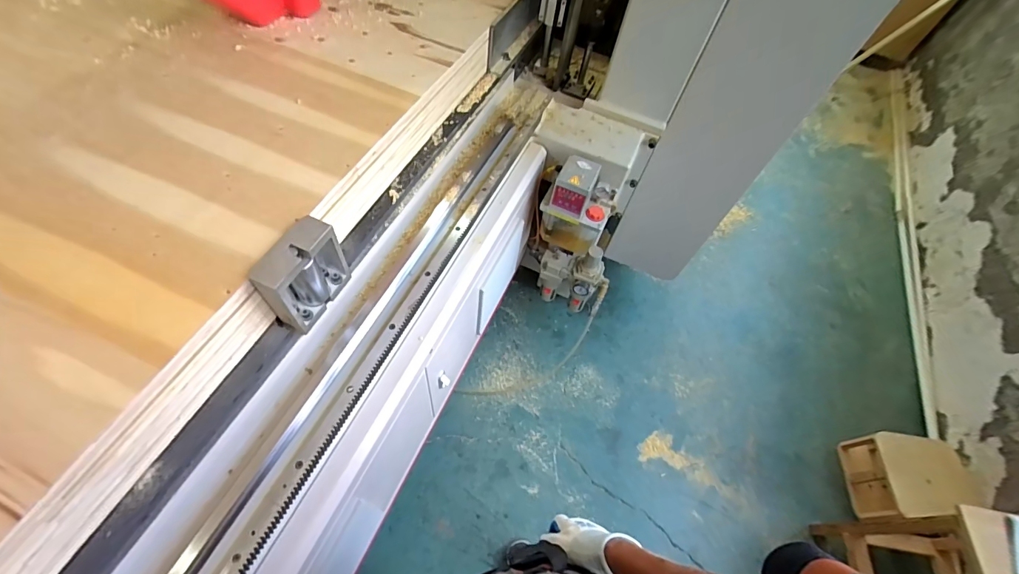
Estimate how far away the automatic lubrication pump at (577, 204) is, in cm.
117.3
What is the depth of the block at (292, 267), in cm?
68.2
